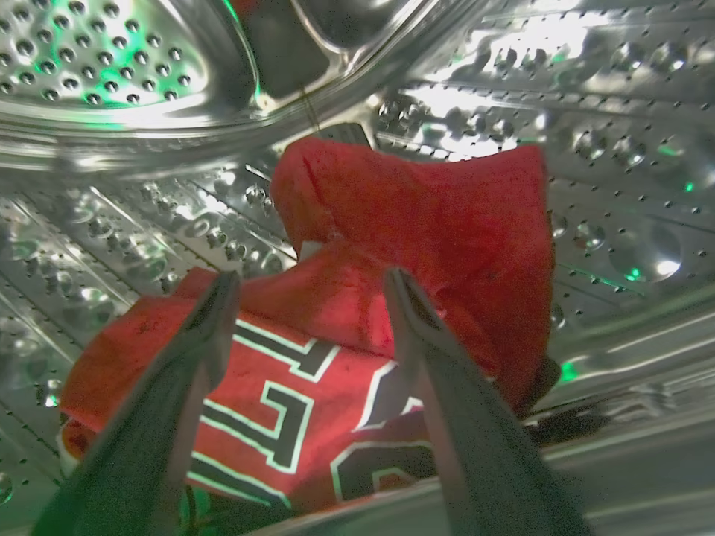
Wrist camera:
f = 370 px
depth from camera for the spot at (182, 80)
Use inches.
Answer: That's 10.1 inches.
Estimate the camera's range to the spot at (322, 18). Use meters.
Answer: Looks like 0.270 meters.
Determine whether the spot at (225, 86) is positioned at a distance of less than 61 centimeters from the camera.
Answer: yes
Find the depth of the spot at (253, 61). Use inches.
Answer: Roughly 10.7 inches.
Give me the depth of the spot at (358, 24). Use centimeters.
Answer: It's about 28.2 centimeters away.
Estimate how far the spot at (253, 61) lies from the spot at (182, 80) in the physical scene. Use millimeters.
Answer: About 56 millimeters.
